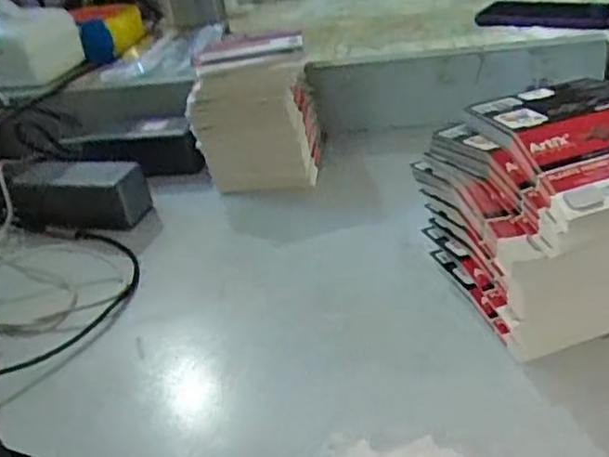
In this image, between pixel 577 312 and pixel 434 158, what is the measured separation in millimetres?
137

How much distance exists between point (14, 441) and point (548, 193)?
362mm

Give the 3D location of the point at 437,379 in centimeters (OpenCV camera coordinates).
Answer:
(8.7, 9.9, 41.9)

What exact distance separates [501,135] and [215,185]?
1.176 ft

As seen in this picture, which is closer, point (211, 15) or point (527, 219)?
point (527, 219)

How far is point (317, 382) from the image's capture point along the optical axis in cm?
42.5

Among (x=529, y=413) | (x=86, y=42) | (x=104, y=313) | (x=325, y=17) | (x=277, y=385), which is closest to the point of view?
(x=529, y=413)

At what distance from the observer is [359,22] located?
0.938 m

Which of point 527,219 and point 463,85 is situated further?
point 463,85

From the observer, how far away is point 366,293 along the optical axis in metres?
0.502

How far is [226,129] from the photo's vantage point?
2.093 ft

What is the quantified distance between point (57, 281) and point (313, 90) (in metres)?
0.343

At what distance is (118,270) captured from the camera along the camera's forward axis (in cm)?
57.1

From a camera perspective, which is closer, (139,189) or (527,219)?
(527,219)

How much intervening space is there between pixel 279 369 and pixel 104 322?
0.546 ft

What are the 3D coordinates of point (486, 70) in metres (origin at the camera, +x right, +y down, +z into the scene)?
(0.200, -0.174, 0.697)

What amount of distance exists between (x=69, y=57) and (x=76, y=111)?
134 mm

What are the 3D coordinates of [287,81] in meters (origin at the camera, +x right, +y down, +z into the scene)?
(-0.017, -0.146, 0.640)

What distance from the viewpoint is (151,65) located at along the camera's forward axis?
0.860 meters

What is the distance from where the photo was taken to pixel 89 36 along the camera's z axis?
2.934ft

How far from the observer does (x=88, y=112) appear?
0.779 meters

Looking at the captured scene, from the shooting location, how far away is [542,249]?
1.167ft

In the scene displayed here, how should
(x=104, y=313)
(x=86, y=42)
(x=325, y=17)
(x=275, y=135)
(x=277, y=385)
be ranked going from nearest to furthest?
(x=277, y=385), (x=104, y=313), (x=275, y=135), (x=86, y=42), (x=325, y=17)
